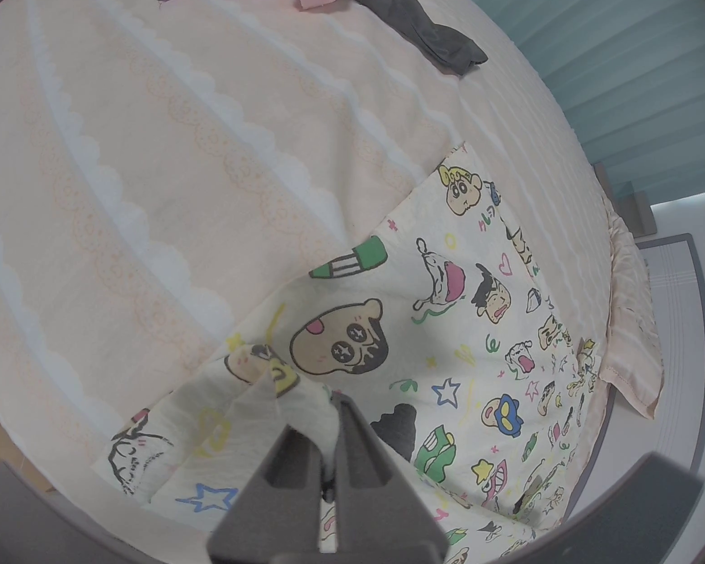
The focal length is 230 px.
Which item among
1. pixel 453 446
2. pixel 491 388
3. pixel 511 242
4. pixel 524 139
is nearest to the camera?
pixel 453 446

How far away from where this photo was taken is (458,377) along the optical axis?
0.503 feet

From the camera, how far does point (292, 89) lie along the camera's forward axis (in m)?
0.12

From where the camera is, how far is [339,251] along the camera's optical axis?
123mm

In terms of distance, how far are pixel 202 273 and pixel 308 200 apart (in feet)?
0.21

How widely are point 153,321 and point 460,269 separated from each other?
170mm

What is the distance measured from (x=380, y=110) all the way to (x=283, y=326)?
162 mm

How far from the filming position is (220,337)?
3.70 inches

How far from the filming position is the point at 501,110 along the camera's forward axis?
25.4 cm

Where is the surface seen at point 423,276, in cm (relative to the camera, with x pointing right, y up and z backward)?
(3.8, 0.3, -12.4)

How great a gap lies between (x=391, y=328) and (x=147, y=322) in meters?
0.12

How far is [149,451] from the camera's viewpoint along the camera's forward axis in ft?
0.19

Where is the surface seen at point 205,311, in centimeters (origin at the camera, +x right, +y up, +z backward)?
(-6.5, -1.4, -9.2)

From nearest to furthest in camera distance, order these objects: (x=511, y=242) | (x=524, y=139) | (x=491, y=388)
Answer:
1. (x=491, y=388)
2. (x=511, y=242)
3. (x=524, y=139)

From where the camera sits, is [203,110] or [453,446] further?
[453,446]

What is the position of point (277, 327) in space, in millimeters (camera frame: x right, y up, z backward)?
(-33, -21, -99)

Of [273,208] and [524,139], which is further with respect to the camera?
[524,139]

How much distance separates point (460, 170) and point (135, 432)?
0.821ft

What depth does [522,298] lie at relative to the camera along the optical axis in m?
0.20

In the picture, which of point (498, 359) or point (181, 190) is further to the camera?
point (498, 359)

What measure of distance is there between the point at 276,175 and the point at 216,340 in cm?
8.7

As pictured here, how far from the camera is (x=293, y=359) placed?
0.333ft

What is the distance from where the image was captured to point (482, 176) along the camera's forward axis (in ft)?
0.57
